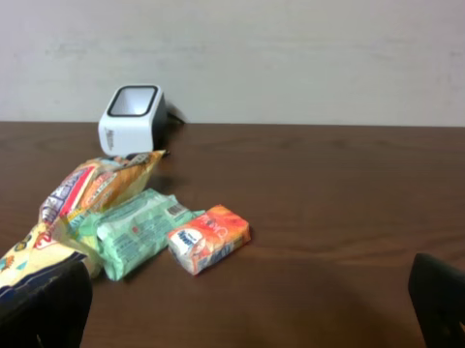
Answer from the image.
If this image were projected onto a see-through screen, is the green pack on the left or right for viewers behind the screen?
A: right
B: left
A
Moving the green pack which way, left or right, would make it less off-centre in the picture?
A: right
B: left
A
